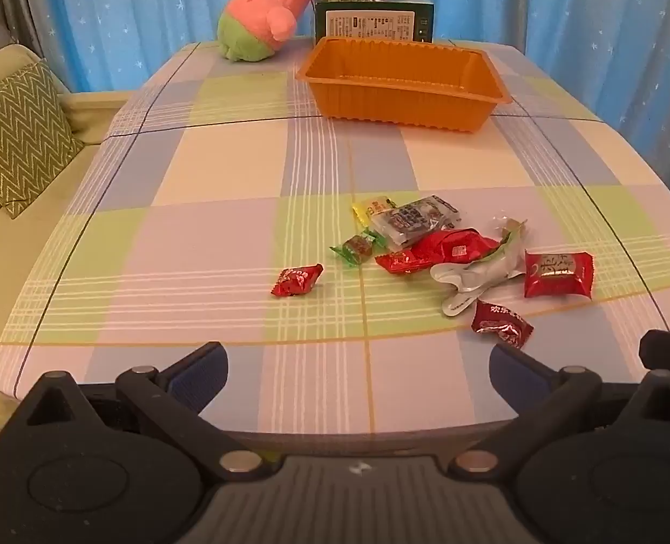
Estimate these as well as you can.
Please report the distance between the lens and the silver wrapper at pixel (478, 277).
0.314 meters
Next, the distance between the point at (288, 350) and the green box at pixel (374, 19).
0.566 meters
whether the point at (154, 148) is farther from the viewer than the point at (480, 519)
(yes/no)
yes
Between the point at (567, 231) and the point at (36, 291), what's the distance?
0.555 meters
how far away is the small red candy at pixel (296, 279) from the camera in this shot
0.319 meters
